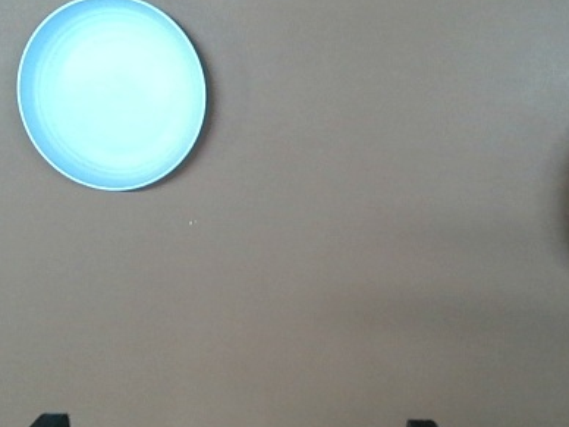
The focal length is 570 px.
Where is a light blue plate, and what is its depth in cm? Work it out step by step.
Pixel: (112, 77)
Edges: (18, 92), (204, 92)
Size in the image = 204 − 18 = 186 px
True size ≈ 19.6 cm
Distance = focal length × true size / size in the image = 570 × 19.6 / 186 = 60.1 cm
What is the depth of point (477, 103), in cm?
60.2
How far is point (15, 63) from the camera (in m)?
0.608
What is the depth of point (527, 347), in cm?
65.1
